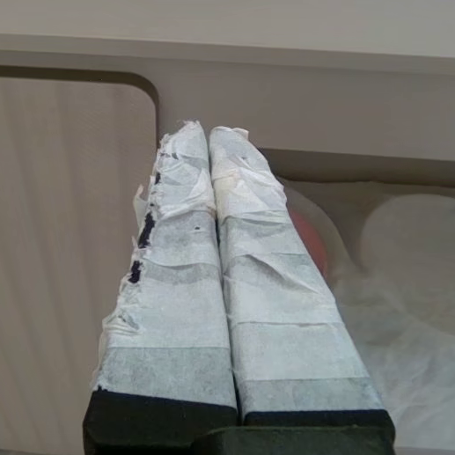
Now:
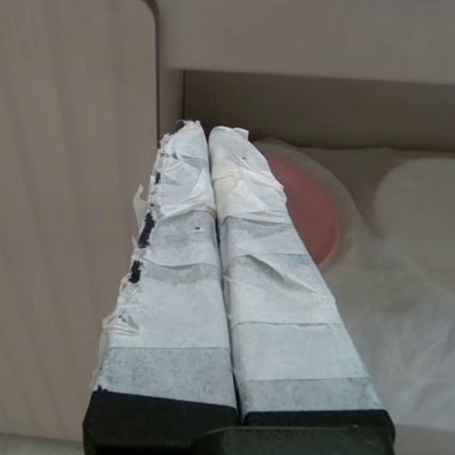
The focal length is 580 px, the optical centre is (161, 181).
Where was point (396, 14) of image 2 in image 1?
[368, 103]
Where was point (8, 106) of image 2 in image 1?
[22, 173]
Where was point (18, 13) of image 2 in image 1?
[33, 99]
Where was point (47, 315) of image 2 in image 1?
[54, 347]
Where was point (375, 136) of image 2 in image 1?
[363, 170]
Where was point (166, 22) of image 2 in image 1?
[165, 106]
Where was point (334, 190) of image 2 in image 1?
[323, 225]
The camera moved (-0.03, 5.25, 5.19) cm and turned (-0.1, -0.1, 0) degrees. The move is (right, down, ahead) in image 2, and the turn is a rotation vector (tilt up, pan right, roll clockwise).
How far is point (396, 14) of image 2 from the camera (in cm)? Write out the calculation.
Same point in image 1: (368, 103)
Lens distortion: small
With the camera's turn undone = (368, 103) rotated by (0.1, 0.1, 0) degrees = (369, 102)
Parallax in y = 102 - 14 = 88 px
Pixels from centre = 102 - 181 = -79 px
Depth = (focal length × move down - pixels from centre × move ahead) / parallax = (580 × 5.25 - (-79) × 5.19) / 88 = (3045 - (-410.01)) / 88 = 3455.01 / 88 = 39.3 cm
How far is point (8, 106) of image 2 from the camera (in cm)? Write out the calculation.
Same point in image 1: (22, 173)
Lens distortion: small
With the camera's turn undone = (22, 173) rotated by (0.1, 0.1, 0) degrees = (23, 172)
Parallax in y = 172 - 106 = 66 px
Pixels from centre = 172 - 181 = -9 px
Depth = (focal length × move down - pixels from centre × move ahead) / parallax = (580 × 5.25 - (-9) × 5.19) / 66 = (3045 - (-46.71)) / 66 = 3091.71 / 66 = 46.8 cm
